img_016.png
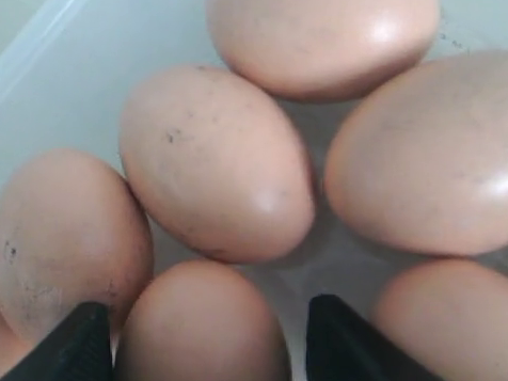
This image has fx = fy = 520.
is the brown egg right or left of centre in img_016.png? Left
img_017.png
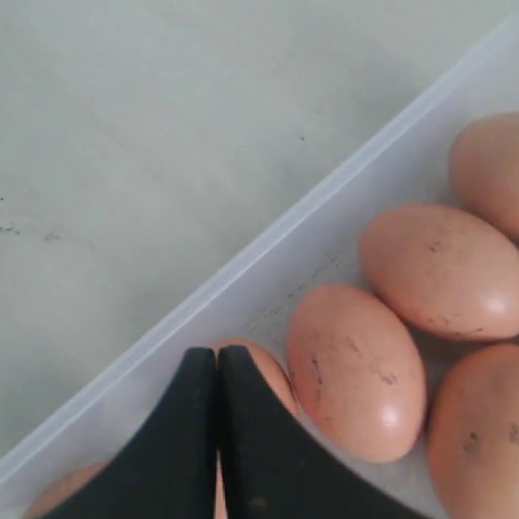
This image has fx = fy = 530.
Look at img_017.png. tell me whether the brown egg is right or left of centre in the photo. Right
